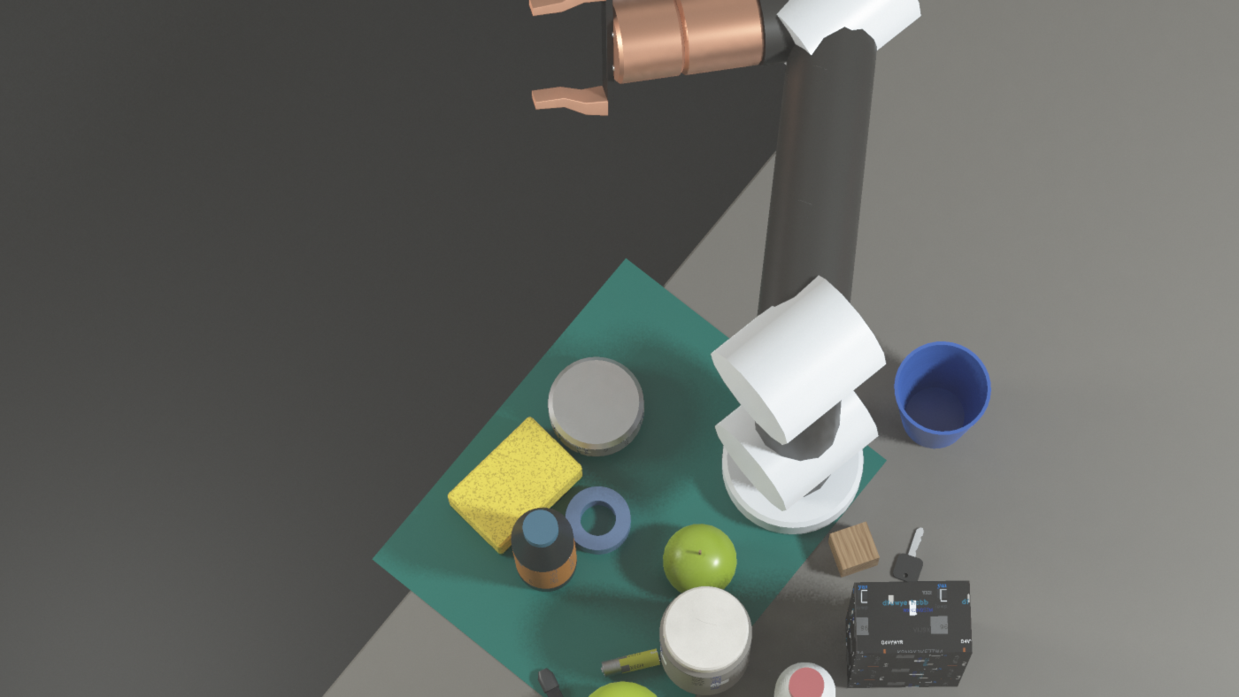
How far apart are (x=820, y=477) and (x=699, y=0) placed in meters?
0.424

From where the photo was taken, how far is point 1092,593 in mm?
3184

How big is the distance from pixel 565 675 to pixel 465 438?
94.6 centimetres

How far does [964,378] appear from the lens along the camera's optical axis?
3184 millimetres

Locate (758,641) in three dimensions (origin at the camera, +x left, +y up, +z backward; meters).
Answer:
(-0.123, -0.258, -3.177)

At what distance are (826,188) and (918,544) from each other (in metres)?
0.434

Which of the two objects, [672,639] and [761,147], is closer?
[672,639]

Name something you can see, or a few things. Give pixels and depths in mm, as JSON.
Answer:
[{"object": "key", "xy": [910, 561], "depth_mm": 3190}]

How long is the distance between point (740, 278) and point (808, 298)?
0.415 metres

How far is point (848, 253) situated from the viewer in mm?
2894

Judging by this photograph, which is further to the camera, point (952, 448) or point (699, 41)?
point (952, 448)

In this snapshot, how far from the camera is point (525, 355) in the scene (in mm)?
4115

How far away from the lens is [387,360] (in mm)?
4116

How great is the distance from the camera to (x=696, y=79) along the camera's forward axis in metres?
4.198

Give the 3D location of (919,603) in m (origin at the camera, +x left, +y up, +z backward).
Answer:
(-0.251, -0.213, -3.014)

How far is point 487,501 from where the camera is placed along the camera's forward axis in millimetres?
3175

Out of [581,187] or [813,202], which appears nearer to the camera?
[813,202]

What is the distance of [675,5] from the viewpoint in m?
2.952
